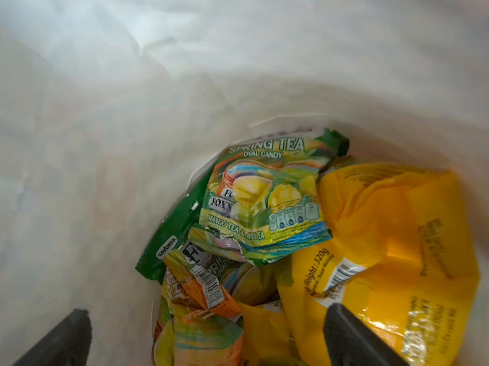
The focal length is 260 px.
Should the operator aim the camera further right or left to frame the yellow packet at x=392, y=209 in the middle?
right

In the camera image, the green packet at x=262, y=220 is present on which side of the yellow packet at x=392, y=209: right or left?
left

